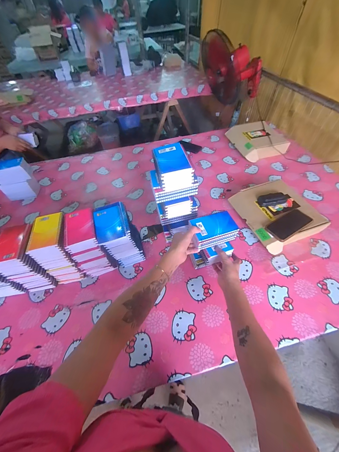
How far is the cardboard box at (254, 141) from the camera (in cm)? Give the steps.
Edges: (225, 133), (290, 144)
Physical span across the line of sight ~ 38.3 cm
Apparent span = sqrt((290 - 225)**2 + (144 - 133)**2) = 66 px
Focal length ~ 190 px
Depth = focal length * physical span / apparent span = 190 * 38.3 / 66 = 110.3 cm
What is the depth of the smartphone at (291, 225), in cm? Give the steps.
Edges: (272, 236), (305, 214)
Physical span across the line of sight ~ 14.1 cm
Apparent span = sqrt((305 - 272)**2 + (236 - 214)**2) = 40 px
Depth = focal length * physical span / apparent span = 190 * 14.1 / 40 = 67.0 cm
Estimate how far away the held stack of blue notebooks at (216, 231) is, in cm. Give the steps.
Edges: (193, 240), (238, 226)
Physical span across the line of sight ~ 15.2 cm
Apparent span = sqrt((238 - 193)**2 + (240 - 226)**2) = 47 px
Depth = focal length * physical span / apparent span = 190 * 15.2 / 47 = 61.4 cm
